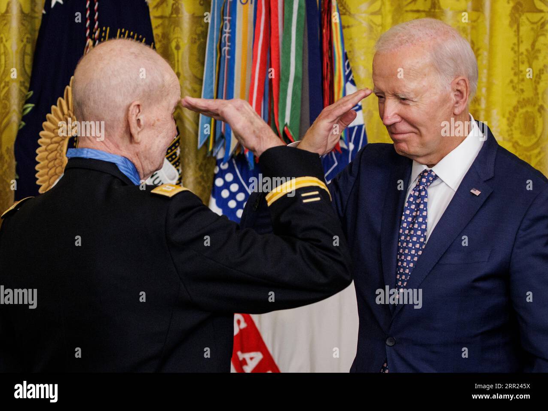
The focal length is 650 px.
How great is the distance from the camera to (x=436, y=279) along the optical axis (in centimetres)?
173

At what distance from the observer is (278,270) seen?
1.33m

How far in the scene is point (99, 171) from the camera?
144 cm

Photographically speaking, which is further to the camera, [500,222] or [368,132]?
[368,132]

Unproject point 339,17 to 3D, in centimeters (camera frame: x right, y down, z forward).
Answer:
(33, -94, 322)

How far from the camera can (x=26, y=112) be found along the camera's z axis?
309 centimetres

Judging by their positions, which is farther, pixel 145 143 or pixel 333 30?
pixel 333 30

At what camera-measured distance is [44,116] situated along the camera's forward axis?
3090mm

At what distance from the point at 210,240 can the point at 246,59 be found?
2008 mm

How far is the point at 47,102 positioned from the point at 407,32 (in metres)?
1.91

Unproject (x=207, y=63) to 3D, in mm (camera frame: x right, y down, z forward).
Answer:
(-329, -704, 3210)

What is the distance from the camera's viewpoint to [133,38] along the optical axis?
10.2 feet

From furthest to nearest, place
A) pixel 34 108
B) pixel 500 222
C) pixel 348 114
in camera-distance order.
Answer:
pixel 34 108 → pixel 348 114 → pixel 500 222

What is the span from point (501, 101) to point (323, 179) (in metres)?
2.23

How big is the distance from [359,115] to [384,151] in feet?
4.10

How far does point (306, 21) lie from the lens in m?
3.19

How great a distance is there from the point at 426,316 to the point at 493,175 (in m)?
0.43

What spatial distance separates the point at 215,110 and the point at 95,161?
13.2 inches

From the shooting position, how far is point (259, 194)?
188cm

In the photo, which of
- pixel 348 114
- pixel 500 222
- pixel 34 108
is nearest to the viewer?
pixel 500 222

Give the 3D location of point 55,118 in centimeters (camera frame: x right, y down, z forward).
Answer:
(-104, -42, 308)

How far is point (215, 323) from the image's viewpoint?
1447 mm
